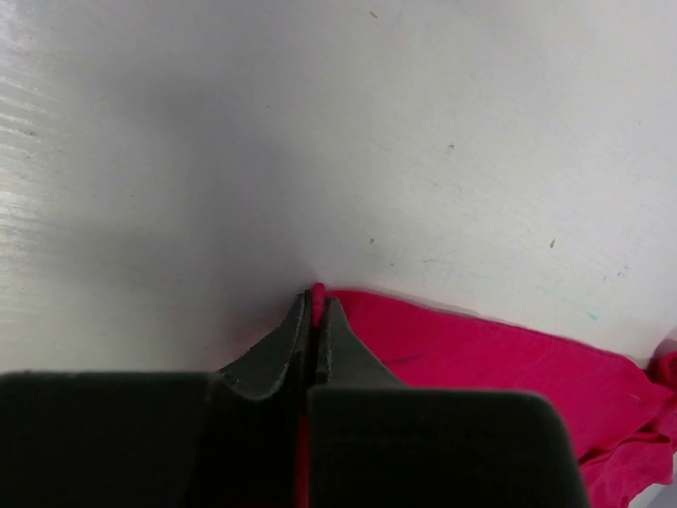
In the real scene, the spot at pixel 30,262 and the spot at pixel 190,368 are separated by 60 millimetres, point to point.
In camera coordinates, the spot at pixel 188,220 has a depth of 121 millimetres.
The spot at pixel 196,188 is more remote from the camera than the spot at pixel 16,110 by 26 millimetres.
Along the camera's viewing axis, the spot at pixel 578,95 is 168 millimetres out.
The distance separating the spot at pixel 90,250 and the spot at pixel 188,220 is roughly 27 millimetres.
The spot at pixel 30,262 is at a depth of 107 millimetres.
